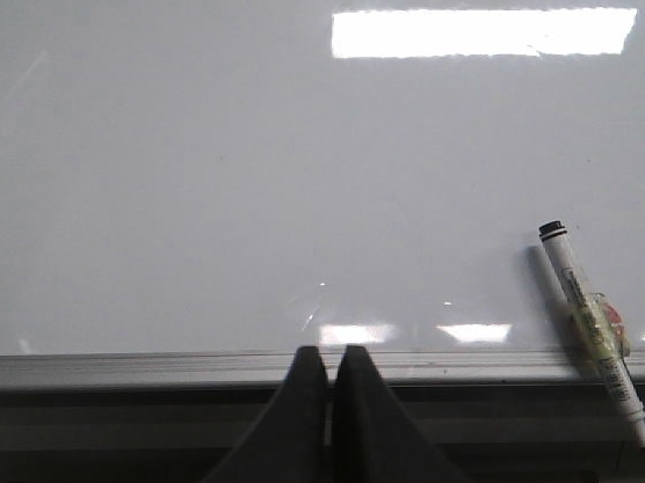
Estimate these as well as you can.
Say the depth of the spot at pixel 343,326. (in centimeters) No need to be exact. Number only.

33

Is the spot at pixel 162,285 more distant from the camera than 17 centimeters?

yes

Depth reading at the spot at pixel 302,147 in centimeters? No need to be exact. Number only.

36

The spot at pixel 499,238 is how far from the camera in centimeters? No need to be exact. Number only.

35

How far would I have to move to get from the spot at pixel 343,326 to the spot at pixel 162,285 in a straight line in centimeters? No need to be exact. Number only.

11

